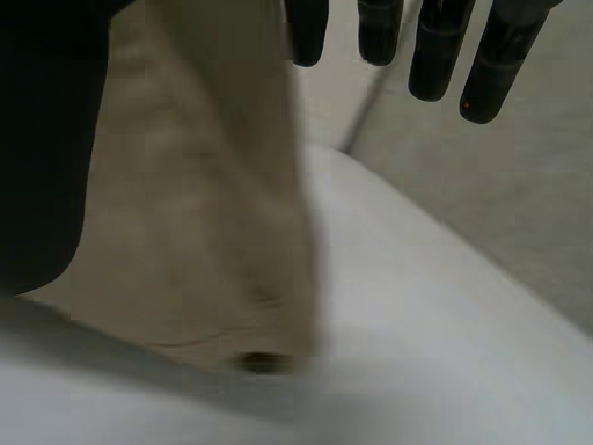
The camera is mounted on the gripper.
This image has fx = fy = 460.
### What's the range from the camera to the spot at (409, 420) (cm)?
25.1 cm

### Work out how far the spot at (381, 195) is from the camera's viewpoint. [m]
0.721 m

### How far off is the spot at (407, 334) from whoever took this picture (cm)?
34.1 cm

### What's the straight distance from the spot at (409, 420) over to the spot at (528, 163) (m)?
0.465 m

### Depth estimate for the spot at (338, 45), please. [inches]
31.3 in

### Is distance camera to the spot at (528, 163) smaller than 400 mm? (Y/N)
N

